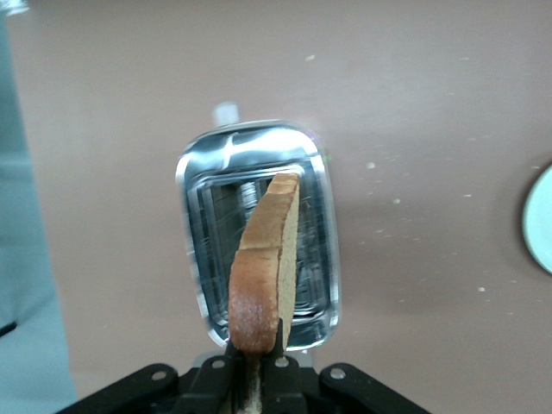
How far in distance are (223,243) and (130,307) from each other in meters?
0.347

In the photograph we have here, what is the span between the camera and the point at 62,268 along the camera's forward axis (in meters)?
0.602

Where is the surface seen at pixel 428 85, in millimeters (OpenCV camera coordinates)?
(209, -174, 464)

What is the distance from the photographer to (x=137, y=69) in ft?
1.689

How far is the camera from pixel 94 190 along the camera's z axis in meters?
0.564

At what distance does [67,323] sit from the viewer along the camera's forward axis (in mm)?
623

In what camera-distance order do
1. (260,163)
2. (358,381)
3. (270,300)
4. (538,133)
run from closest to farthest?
(358,381) → (270,300) → (260,163) → (538,133)

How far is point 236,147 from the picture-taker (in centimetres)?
33.0

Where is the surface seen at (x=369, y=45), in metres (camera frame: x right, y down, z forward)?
(0.127, -0.231, 0.464)

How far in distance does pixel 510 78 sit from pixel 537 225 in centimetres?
20.6

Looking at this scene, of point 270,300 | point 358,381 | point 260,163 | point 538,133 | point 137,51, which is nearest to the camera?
point 358,381

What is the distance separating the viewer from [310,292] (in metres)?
0.353

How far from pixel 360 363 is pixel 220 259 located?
0.346 meters

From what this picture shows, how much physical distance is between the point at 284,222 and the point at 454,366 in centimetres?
52.6

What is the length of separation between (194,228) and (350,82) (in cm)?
30.6

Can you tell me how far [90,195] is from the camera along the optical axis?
22.31 inches

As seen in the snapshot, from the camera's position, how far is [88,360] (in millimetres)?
632

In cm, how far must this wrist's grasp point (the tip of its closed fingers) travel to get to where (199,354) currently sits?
49.0

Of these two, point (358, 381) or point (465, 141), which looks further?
point (465, 141)

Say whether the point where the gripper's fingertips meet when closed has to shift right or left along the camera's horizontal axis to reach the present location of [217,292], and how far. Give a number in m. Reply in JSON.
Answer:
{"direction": "left", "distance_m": 0.056}

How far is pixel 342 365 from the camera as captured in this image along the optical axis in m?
0.111

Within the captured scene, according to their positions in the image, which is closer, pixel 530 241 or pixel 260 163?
pixel 260 163

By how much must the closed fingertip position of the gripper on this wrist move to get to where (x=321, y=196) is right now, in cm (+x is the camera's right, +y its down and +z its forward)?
(5.2, -7.6, 16.5)

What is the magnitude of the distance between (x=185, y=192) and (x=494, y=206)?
0.430 m

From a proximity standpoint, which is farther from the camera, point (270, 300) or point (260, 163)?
point (260, 163)

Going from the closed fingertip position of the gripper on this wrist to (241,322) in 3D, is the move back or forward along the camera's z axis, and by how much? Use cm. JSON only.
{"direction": "back", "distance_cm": 3.5}

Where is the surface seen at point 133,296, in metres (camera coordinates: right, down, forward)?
(-0.259, 0.152, 0.591)
